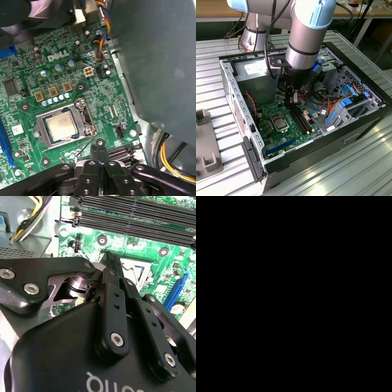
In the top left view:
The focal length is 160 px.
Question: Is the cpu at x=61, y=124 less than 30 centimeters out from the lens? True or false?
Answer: True

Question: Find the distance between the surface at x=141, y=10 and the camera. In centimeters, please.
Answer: 10.7

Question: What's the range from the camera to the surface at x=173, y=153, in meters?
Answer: 0.223

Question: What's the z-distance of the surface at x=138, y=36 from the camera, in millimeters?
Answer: 128

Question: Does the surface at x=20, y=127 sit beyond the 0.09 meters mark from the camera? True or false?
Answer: True

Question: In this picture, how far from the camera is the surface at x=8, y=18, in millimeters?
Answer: 109

